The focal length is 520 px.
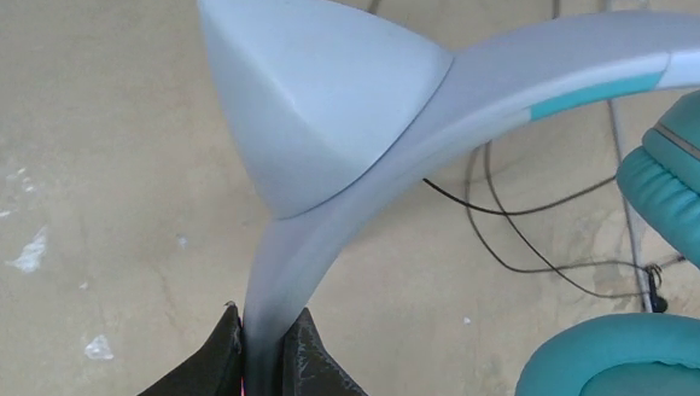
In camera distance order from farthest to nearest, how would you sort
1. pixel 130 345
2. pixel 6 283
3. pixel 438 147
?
pixel 130 345 > pixel 6 283 > pixel 438 147

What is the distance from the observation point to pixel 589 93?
9.5 cm

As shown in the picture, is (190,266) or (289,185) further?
(190,266)

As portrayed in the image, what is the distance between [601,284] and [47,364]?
402mm

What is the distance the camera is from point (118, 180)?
0.967ft

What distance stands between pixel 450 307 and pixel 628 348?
19.8cm

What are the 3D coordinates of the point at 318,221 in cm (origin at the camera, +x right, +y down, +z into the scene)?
(-0.7, 0.5, 10.3)

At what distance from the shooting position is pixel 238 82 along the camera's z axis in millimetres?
99

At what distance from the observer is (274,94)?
0.314ft

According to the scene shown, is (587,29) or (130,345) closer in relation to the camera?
(587,29)

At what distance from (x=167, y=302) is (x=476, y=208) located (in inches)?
8.62

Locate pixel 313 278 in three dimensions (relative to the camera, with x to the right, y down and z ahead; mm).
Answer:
(-8, 17, 107)

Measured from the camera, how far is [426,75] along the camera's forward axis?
0.101m

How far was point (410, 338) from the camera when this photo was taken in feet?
1.224

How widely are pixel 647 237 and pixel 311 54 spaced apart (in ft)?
1.348

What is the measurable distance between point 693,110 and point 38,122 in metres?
0.295

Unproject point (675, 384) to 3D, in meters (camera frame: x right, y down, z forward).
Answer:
(0.106, 0.061, 0.175)

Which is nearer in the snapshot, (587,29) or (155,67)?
(587,29)

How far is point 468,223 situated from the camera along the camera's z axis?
1.227ft

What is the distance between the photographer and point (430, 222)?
0.364m

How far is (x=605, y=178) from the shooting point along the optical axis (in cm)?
40.5

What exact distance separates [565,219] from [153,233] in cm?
29.3

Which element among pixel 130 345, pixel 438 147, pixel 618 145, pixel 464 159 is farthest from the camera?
pixel 618 145
